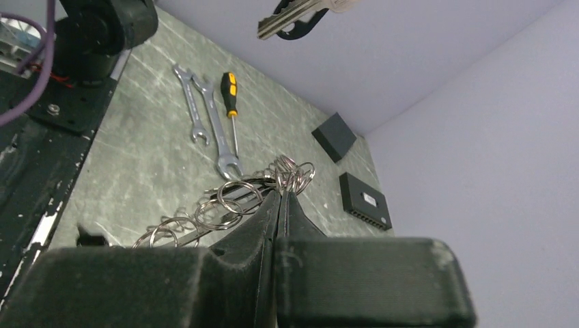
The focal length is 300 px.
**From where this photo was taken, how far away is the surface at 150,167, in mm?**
Around 402 millimetres.

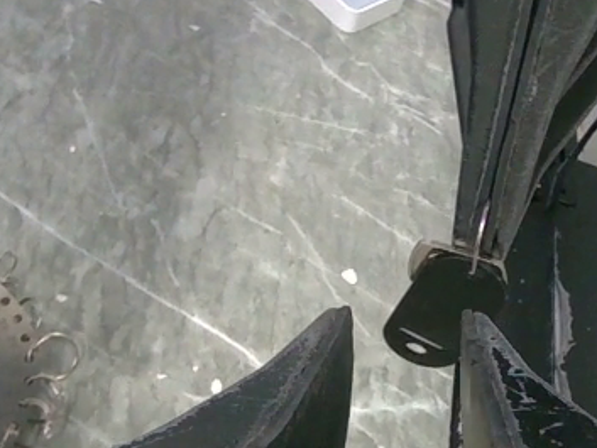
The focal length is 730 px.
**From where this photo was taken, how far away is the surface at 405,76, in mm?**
Around 557 millimetres.

